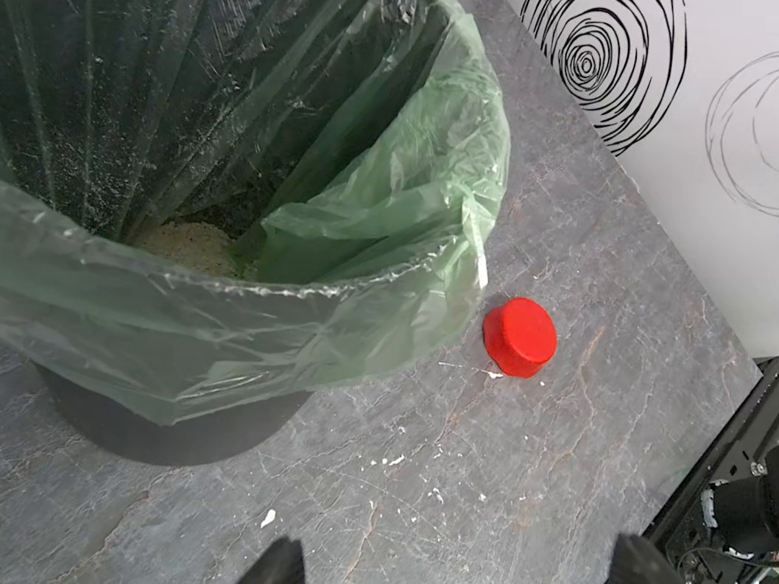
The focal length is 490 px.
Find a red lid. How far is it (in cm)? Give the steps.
Pixel: (521, 336)
Endpoints: (500, 306), (541, 368)
Size in the image = √((541 - 500)² + (368 - 306)²) = 74 px
Actual size ≈ 6.6 cm
Depth = focal length × actual size / size in the image = 490 × 6.6 / 74 = 43.7 cm
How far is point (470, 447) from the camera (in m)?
0.419
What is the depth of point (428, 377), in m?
0.430
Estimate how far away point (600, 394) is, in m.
0.521
